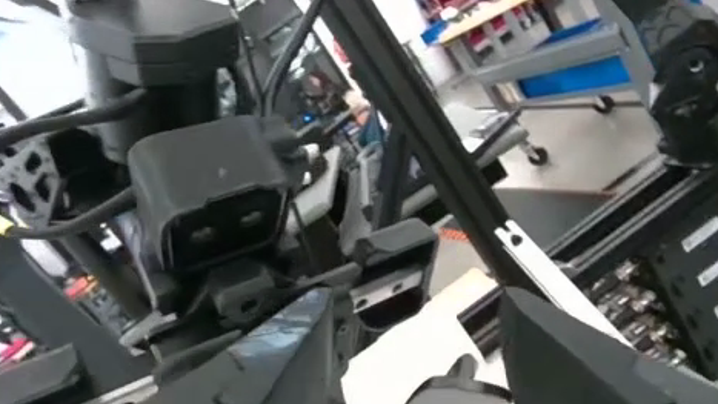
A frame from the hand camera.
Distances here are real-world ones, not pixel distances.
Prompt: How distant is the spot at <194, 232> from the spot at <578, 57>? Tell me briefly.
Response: Estimated: 2103 mm.

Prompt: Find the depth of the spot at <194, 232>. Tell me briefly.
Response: 173 mm or so.

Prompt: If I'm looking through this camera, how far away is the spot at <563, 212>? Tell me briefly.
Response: Somewhere near 2229 mm.

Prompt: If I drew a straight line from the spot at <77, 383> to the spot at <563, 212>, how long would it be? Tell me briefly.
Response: About 2301 mm apart.

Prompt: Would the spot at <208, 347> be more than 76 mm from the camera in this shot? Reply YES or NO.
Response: YES

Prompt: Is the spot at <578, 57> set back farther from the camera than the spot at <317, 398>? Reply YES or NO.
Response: YES

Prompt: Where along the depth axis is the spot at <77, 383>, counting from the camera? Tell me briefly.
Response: 170 mm, roughly.

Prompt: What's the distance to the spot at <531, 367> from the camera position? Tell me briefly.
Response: It's about 93 mm away.

